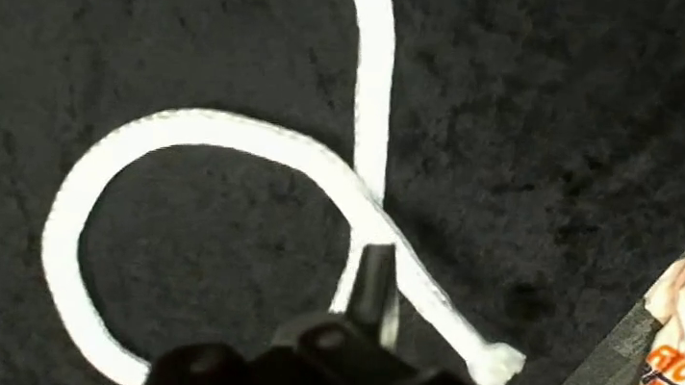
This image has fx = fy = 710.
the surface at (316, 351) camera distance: 114 millimetres
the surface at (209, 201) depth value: 320 millimetres
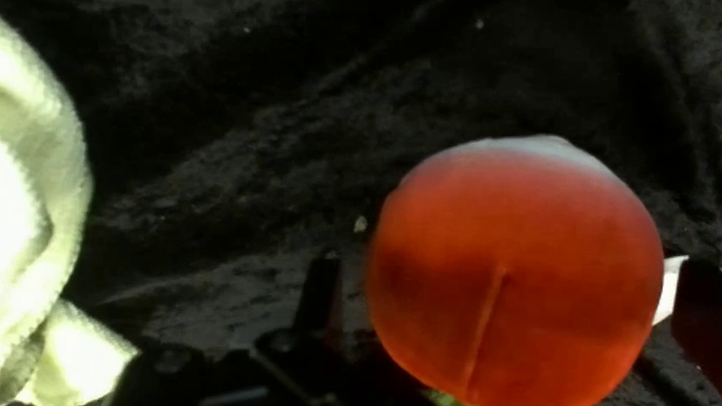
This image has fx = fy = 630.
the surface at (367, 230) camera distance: 201 millimetres
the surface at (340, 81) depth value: 174 millimetres
